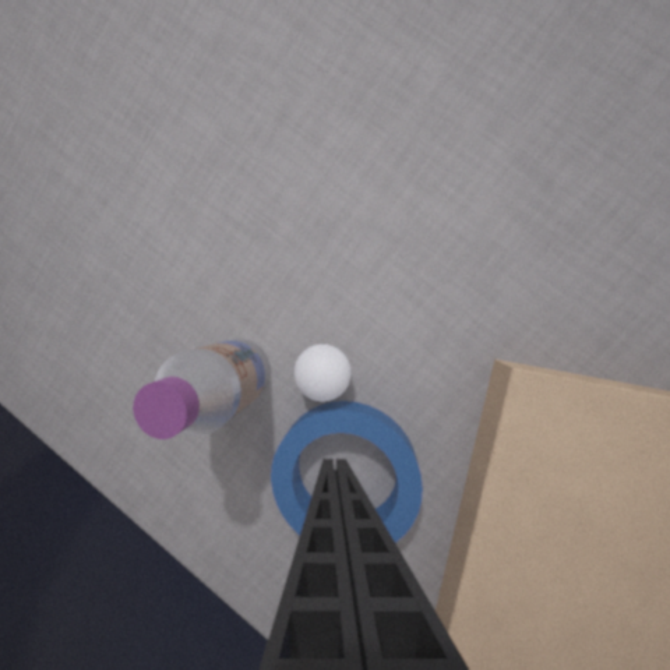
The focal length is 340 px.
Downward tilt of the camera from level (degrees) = 81
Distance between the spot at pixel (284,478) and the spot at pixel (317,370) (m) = 0.090
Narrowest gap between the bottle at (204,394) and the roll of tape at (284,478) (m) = 0.034
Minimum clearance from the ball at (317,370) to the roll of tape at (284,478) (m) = 0.007
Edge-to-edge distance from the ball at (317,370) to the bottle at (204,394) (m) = 0.024
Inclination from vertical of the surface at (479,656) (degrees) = 90
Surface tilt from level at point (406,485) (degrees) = 0
